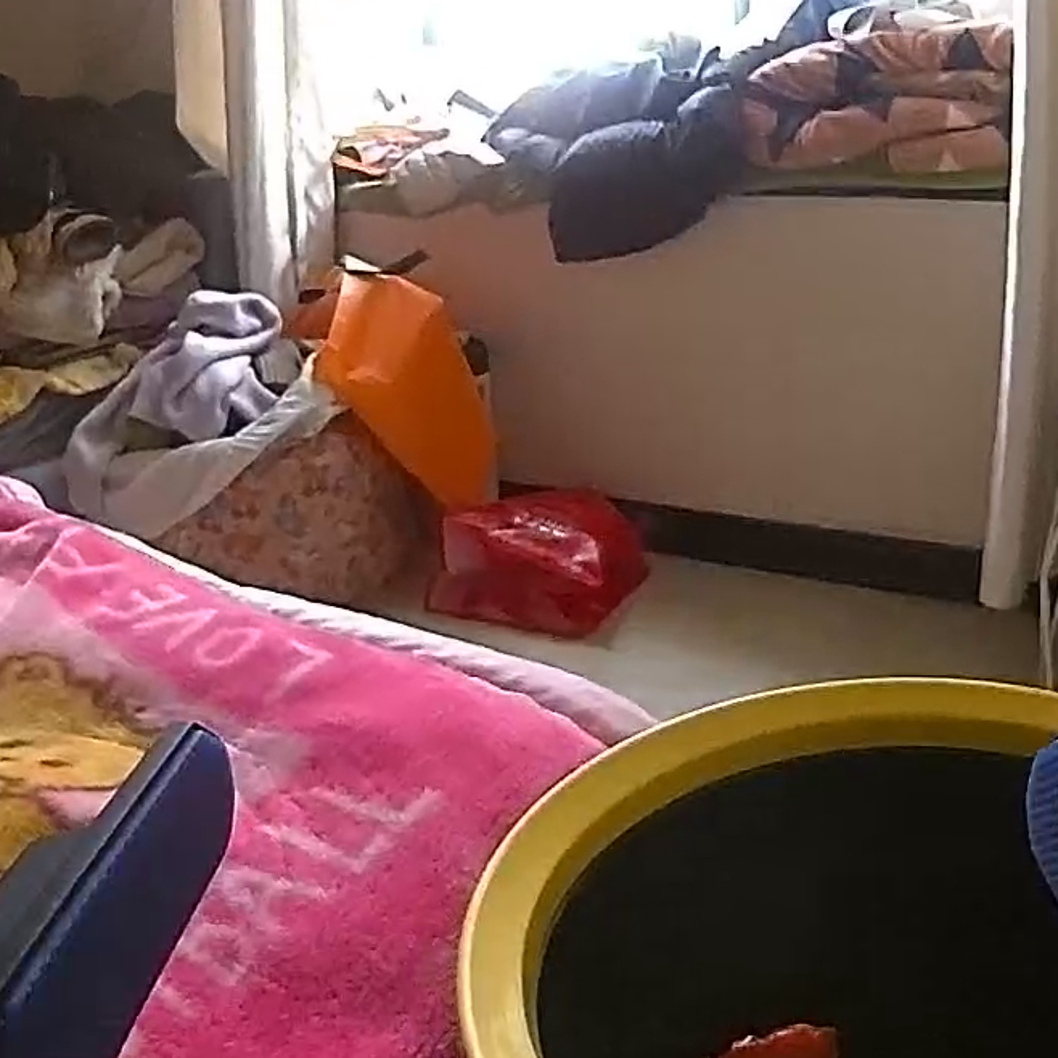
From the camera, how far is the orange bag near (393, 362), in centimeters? Depth: 158.9 cm.
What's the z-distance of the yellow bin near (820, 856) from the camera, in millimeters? Somewhere near 359 mm.
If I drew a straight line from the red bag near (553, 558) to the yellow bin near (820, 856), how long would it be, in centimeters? ~123.4 cm
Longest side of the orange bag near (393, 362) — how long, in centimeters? Maybe 39.2 cm.
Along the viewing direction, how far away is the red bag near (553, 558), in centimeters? Close to 157.6 cm.
